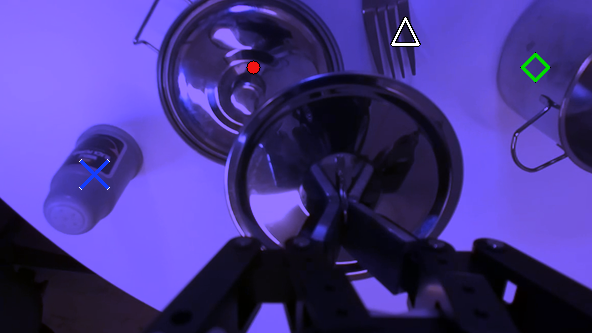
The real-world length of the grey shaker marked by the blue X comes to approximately 75 mm.
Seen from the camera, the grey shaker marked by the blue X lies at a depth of 232 mm.
